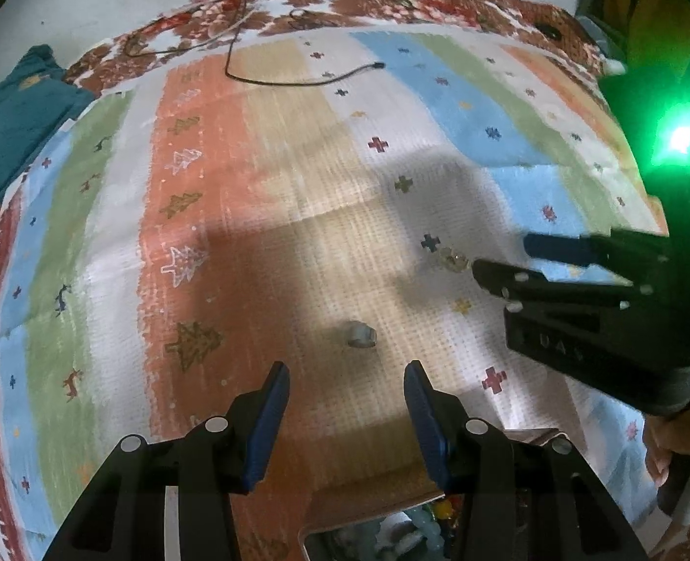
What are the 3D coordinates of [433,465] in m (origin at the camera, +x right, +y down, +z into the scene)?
(0.026, 0.053, 0.072)

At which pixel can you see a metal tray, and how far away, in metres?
(322, 541), 0.131 metres

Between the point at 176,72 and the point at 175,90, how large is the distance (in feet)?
0.250

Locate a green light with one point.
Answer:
(680, 140)

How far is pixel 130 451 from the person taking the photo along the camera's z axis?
0.058 metres

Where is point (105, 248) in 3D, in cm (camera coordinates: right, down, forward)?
(-21.9, -3.3, 21.1)

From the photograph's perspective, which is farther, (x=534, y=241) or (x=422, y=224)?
(x=422, y=224)

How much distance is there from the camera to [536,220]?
0.771ft

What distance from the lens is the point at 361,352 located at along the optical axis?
0.190 m

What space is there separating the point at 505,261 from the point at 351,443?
17.8 cm

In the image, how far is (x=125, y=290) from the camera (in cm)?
19.7

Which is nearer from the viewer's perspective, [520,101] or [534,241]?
[534,241]

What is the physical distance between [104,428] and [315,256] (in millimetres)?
216

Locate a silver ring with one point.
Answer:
(361, 335)

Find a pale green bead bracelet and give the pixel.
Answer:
[418, 536]

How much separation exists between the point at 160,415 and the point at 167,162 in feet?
0.796

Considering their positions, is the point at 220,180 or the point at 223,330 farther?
the point at 220,180

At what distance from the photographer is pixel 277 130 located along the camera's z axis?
0.275 meters

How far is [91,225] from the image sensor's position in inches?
8.75

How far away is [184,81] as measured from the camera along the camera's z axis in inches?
12.86

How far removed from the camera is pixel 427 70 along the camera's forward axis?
342 mm
